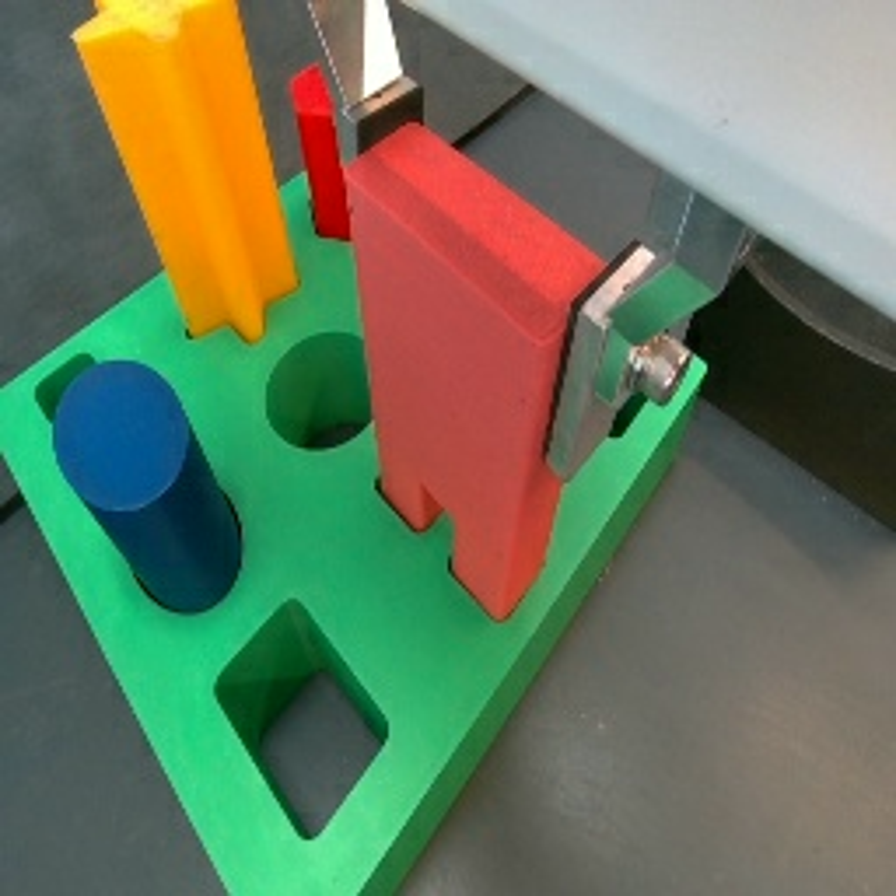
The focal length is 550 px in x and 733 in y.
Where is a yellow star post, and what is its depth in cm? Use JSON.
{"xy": [197, 159], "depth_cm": 20.1}
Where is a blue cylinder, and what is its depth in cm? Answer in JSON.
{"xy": [141, 474], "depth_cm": 15.7}
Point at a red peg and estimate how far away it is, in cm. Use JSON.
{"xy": [323, 148], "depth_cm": 25.7}
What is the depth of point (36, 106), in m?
0.276
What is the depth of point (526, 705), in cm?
22.2
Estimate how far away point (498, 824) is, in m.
0.202
